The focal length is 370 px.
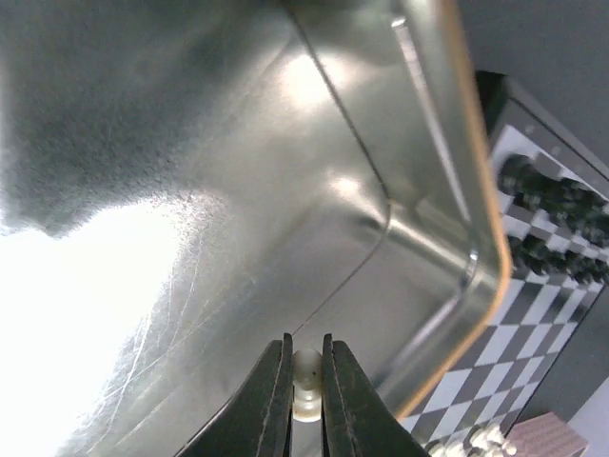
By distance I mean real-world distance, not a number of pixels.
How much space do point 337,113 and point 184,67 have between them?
0.049m

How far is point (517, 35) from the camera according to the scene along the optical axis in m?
0.148

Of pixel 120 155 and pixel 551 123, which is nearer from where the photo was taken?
pixel 120 155

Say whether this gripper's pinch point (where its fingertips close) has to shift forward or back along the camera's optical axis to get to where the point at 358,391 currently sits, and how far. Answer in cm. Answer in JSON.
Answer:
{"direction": "back", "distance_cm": 3.0}

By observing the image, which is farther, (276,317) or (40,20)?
(276,317)

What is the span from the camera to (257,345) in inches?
5.71

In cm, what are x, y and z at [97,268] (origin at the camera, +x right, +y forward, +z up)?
(-5.6, 10.0, -1.0)

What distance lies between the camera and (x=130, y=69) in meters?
0.085

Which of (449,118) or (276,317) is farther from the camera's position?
(276,317)

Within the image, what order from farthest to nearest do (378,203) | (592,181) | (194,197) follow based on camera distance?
(592,181) → (378,203) → (194,197)

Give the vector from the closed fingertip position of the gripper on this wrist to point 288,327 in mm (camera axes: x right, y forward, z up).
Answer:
(-7, 52, -5)

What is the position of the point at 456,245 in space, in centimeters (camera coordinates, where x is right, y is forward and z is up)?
(4.8, 11.9, -0.4)

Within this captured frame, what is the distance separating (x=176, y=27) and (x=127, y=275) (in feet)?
0.217

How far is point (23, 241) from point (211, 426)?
6.7cm

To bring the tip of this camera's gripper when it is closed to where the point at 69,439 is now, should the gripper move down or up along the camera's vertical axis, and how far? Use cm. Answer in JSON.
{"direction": "down", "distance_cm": 3.3}

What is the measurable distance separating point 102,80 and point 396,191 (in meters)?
0.095

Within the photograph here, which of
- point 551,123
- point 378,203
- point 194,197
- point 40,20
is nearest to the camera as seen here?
point 40,20

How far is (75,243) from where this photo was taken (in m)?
0.094

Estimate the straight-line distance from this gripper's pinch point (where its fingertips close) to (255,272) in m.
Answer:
0.042

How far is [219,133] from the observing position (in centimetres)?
10.3

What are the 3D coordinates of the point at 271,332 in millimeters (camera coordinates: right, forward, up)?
(-13, 146, -40)

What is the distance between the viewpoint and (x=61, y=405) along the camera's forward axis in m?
0.111

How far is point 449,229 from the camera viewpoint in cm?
11.8

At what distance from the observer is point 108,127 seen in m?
0.088

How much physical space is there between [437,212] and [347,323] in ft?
0.169

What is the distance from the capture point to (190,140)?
9.9 centimetres

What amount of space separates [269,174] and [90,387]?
3.37 inches
